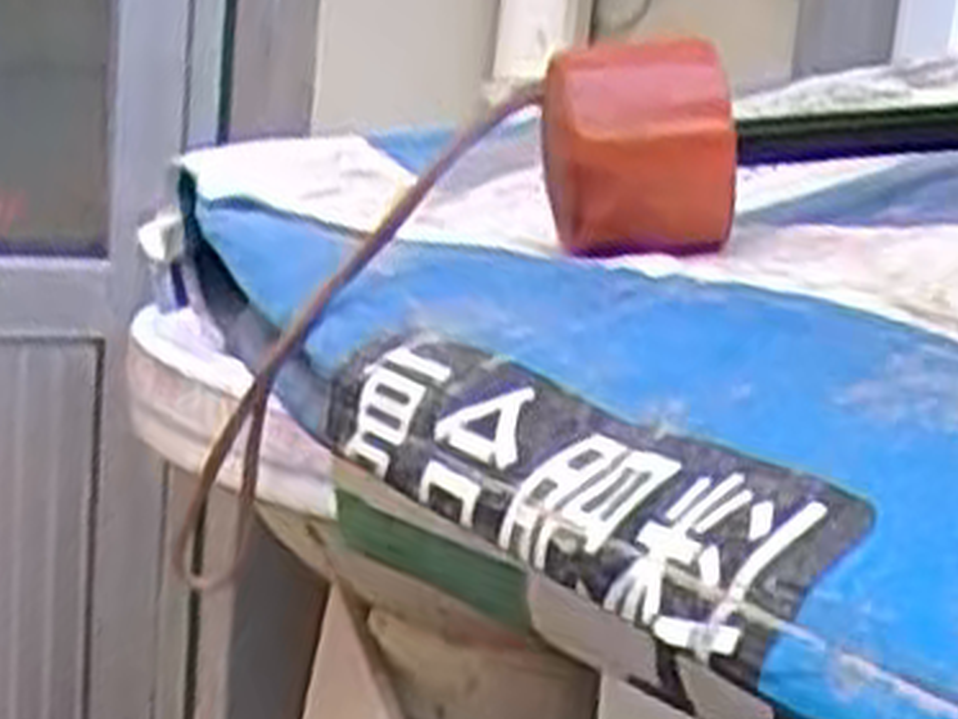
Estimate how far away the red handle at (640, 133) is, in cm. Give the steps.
Opposite edges: (642, 39), (641, 254)
True size ~ 4.0 cm
Size in the image = sqrt((642 - 641)**2 + (254 - 39)**2) = 215 px
Focal length ~ 1750 px
Distance from the camera = focal length * true size / size in the image = 1750 * 4.0 / 215 = 32.6 cm
